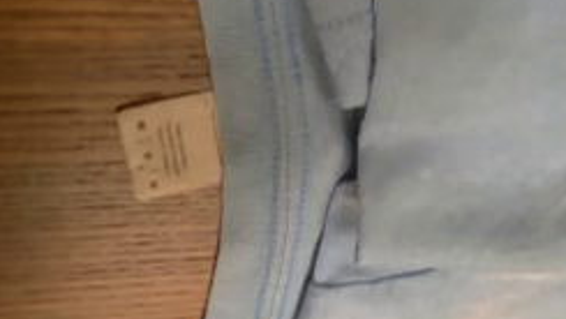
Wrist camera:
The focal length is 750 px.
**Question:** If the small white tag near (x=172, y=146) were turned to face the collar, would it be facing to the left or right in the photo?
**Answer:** Right.

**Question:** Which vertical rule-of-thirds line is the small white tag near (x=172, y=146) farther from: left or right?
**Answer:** Right.

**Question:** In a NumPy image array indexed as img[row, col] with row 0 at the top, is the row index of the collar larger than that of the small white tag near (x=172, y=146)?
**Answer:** No.

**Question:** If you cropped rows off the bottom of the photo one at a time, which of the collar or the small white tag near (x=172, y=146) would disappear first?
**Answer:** The small white tag.

